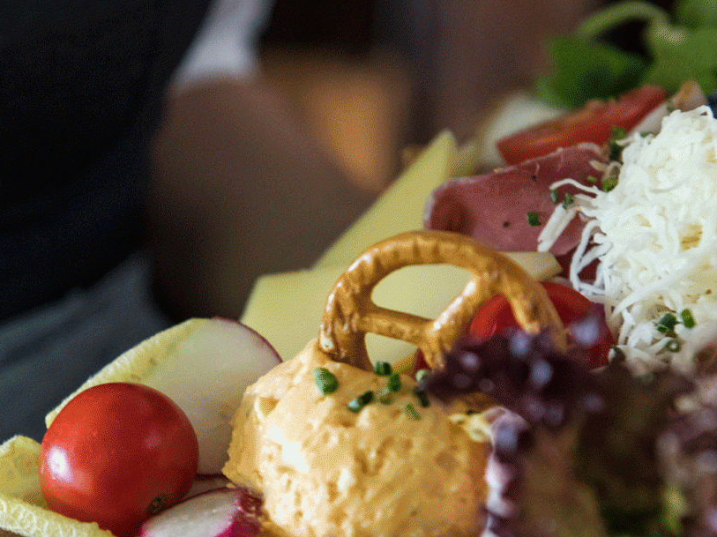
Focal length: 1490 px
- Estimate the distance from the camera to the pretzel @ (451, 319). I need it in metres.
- 0.289 m
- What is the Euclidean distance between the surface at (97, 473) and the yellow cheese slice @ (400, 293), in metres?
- 0.087 m
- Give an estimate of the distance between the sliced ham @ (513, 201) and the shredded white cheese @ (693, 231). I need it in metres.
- 0.052 m
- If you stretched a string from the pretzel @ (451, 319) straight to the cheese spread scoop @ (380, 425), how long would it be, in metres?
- 0.026 m
